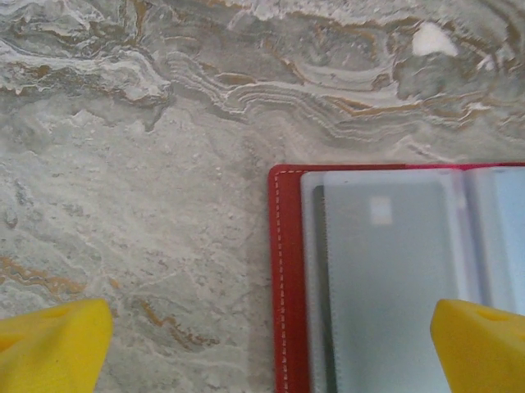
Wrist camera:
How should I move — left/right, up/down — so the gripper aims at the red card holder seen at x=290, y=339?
0.008 m to the right / 0.031 m down
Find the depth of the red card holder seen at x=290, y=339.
0.123 m
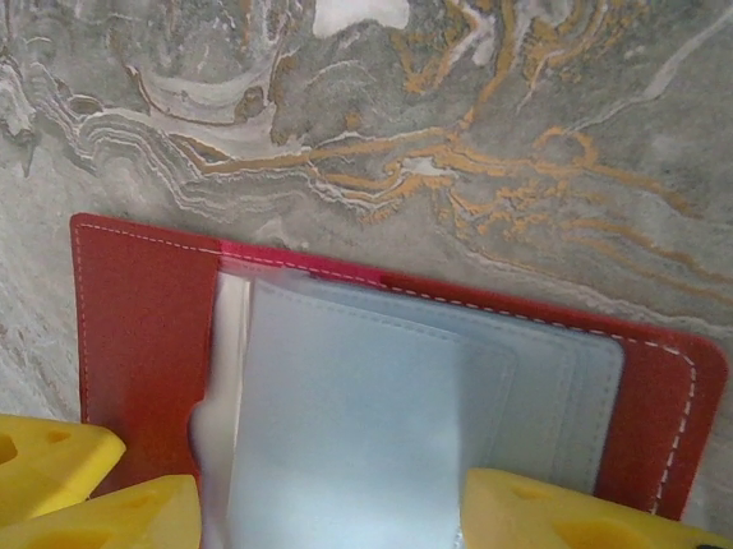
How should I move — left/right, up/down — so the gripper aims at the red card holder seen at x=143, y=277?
0.052 m to the left / 0.020 m up
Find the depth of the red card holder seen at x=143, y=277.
0.140 m
